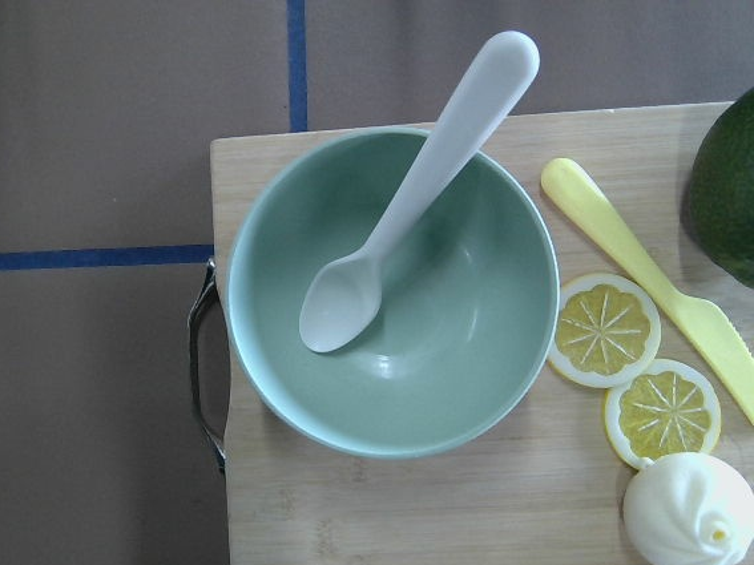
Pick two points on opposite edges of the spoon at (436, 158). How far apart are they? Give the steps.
Actual size: about 16.1 cm
Edge pixels: (310, 348), (520, 33)
Size in pixels = sqrt((520 - 310)^2 + (348 - 33)^2) = 379 px
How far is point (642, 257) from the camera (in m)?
0.315
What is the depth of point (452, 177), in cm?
25.0
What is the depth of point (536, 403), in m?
0.320
